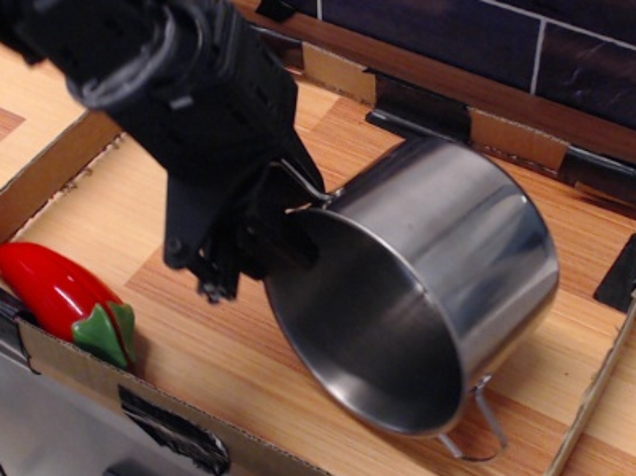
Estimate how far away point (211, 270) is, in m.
0.317
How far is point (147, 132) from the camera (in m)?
0.311
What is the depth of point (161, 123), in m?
0.307
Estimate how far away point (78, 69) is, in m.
0.288
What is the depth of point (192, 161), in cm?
32.4
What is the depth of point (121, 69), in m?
0.293
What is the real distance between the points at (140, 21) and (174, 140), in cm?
4.4
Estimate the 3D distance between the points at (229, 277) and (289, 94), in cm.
6.3
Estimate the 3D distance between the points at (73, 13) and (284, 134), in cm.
7.5
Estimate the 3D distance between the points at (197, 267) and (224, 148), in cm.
3.9
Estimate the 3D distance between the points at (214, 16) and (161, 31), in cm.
1.8
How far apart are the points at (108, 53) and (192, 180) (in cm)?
5.4
